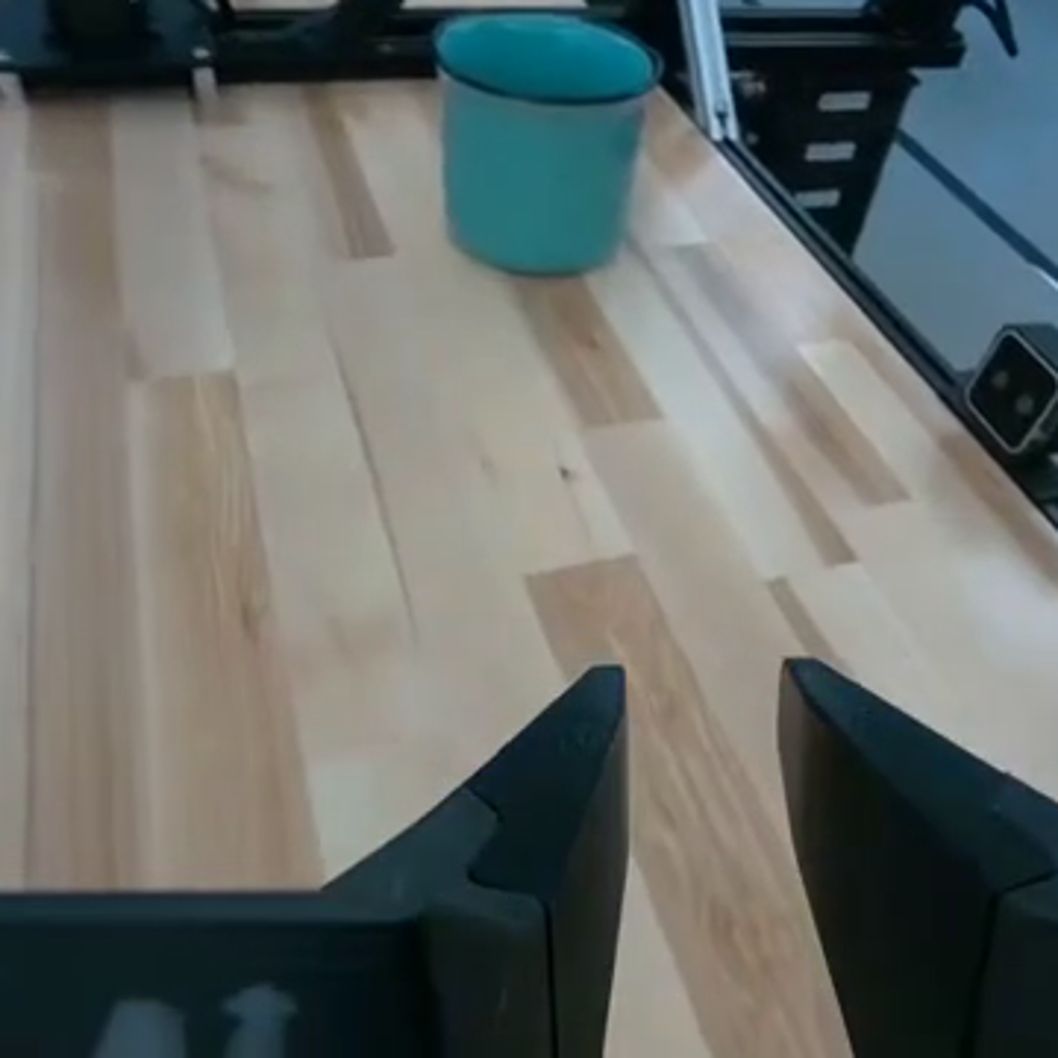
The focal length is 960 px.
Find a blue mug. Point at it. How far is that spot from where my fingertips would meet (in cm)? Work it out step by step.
Where the fingertips would meet: pixel (700, 705), depth ≈ 11.0 cm
Blue mug: pixel (574, 163), depth ≈ 44.9 cm
Ahead = object depth − fingertip depth = 44.9 − 11.0 = 33.9 cm
Right of the fingertips ≈ -2.8 cm
Down from the fingertips ≈ -19.7 cm
Total distance = √(ahead² + right² + down²) = √(33.9² + (-2.8)² + (-19.7)²) = 39.3 cm
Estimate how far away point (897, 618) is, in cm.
36.5
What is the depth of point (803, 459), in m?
0.423
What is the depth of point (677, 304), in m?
0.495
